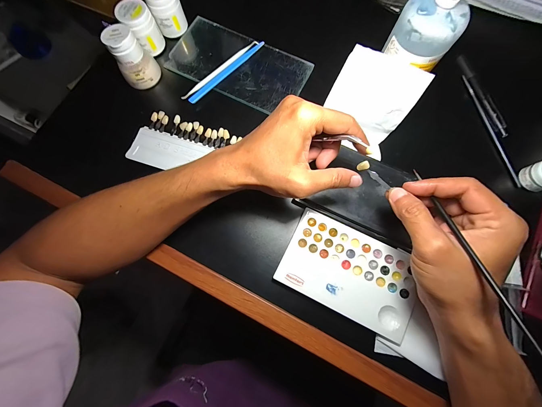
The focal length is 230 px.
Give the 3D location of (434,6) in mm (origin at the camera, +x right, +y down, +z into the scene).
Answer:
(146, -176, 207)

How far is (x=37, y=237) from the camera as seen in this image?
21.5 centimetres

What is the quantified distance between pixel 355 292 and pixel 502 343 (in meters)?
0.12

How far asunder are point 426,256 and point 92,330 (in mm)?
1162

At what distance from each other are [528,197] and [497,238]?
0.20 metres

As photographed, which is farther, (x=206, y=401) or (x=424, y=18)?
(x=206, y=401)

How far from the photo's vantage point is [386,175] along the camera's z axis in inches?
11.23

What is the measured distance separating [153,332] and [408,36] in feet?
4.19

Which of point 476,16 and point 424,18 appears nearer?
point 424,18

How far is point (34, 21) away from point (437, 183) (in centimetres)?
96.9

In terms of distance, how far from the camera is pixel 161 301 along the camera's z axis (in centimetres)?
105.9

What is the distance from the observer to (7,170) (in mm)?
308

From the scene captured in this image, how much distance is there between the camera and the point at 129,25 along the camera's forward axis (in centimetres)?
29.2

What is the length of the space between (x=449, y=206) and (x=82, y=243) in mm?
345

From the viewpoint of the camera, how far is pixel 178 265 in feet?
0.91

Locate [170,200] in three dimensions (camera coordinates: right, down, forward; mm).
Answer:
(-95, -3, 219)

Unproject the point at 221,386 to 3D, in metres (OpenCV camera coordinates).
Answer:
(-0.064, 0.234, 0.297)

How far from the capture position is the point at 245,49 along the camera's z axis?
33.8 cm

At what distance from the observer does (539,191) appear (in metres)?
0.29

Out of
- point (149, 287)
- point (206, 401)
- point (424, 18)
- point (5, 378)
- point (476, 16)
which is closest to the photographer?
point (5, 378)

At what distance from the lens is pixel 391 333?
0.821ft

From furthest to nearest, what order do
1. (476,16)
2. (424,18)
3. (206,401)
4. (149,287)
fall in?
(149,287) > (476,16) > (206,401) > (424,18)
